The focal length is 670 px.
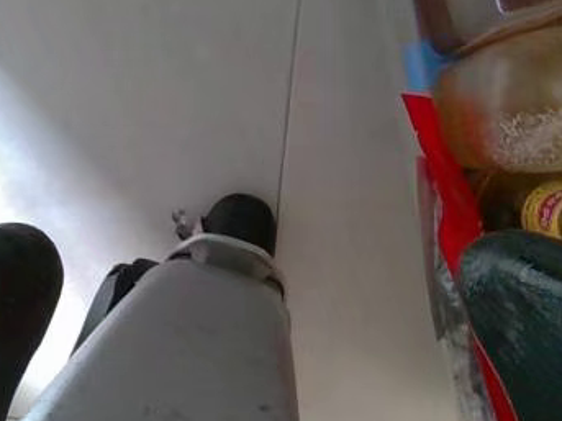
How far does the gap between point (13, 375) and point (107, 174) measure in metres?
0.553

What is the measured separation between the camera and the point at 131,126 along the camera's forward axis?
0.619 metres

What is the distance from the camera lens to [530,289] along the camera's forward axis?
87mm

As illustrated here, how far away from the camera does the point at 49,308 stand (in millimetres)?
103

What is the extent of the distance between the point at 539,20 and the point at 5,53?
483 mm

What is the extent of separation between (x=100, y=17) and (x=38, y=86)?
0.089m

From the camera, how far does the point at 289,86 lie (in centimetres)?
62.2

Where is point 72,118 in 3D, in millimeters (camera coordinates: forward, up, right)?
(615, 88, -200)

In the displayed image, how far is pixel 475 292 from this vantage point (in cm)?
10.3

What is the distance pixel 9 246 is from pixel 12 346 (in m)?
0.013

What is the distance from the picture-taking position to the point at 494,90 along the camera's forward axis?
332mm

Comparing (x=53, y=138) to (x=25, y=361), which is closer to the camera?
(x=25, y=361)

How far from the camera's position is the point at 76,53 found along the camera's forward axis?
0.608 metres

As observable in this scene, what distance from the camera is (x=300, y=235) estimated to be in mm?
637

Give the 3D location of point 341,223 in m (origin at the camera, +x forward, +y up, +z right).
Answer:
(0.636, -0.012, 0.056)

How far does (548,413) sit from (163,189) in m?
0.561

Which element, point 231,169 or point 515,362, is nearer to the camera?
point 515,362

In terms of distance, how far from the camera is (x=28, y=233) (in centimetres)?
9.7

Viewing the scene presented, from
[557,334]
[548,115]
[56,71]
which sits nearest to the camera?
[557,334]

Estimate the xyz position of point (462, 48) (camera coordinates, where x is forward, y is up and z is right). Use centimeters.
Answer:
(36.5, 8.8, 9.7)

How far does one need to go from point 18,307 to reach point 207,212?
0.545 meters

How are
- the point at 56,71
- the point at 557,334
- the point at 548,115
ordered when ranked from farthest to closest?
the point at 56,71 > the point at 548,115 > the point at 557,334

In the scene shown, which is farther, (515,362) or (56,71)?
(56,71)
